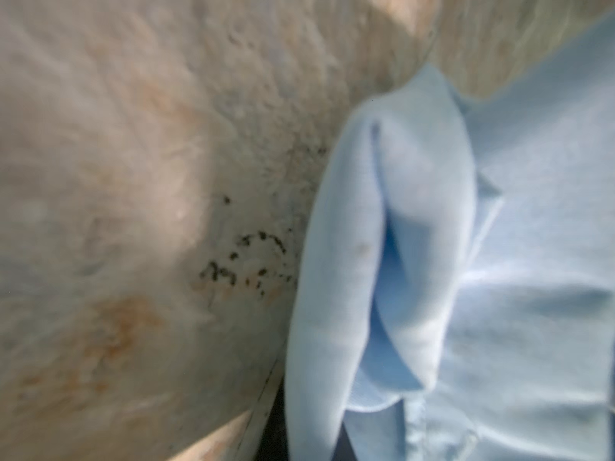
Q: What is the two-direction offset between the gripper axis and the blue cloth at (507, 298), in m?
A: 0.055 right / 0.044 up
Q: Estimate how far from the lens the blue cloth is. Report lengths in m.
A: 0.068
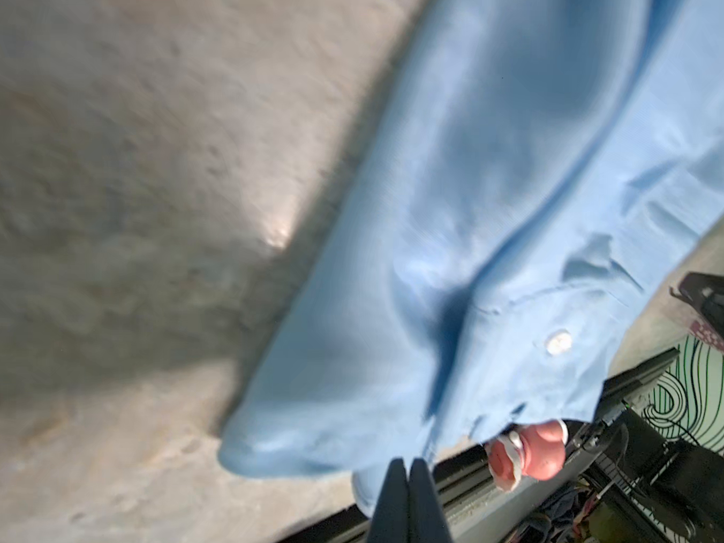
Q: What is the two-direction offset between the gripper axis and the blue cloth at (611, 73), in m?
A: 0.041 right / 0.088 up
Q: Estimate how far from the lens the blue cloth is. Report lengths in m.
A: 0.068
